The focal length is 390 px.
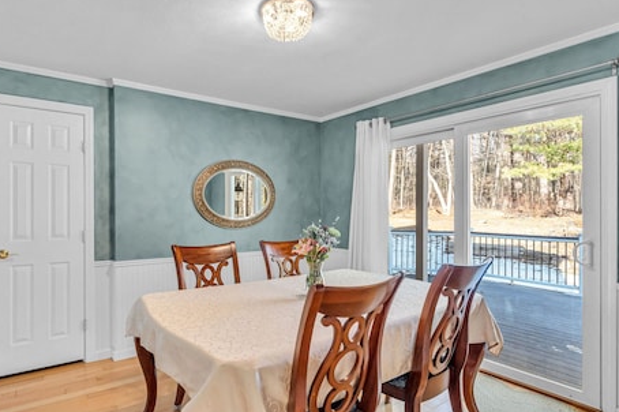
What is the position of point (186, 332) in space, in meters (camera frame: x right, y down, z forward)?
(-0.52, 0.53, 1.58)

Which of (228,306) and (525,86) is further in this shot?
(525,86)

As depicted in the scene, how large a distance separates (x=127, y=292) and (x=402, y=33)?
2.97 meters

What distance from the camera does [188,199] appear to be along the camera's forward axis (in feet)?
12.1

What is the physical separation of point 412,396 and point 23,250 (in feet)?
9.63

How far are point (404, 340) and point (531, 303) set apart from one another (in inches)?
127

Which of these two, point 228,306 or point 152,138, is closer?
point 228,306

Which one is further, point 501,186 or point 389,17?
point 501,186

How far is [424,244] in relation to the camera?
3838 mm

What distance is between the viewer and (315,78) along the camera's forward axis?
336 cm

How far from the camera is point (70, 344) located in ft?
9.99

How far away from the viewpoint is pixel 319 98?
3980mm

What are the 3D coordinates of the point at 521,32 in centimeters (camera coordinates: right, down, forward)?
(130, -109, 260)

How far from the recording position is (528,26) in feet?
8.30

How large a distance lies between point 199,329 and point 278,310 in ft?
1.50

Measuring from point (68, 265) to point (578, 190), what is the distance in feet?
12.7

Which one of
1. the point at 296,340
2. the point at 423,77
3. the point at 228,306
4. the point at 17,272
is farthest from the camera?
the point at 423,77

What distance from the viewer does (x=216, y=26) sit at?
2.32 m

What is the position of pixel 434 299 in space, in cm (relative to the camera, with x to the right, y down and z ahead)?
(54, 42, 181)

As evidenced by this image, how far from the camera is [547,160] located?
3049 mm

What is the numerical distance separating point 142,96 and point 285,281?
215cm

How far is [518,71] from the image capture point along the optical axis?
3.03 metres

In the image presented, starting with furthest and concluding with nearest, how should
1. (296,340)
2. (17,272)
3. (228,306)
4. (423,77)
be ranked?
(423,77) > (17,272) > (228,306) > (296,340)
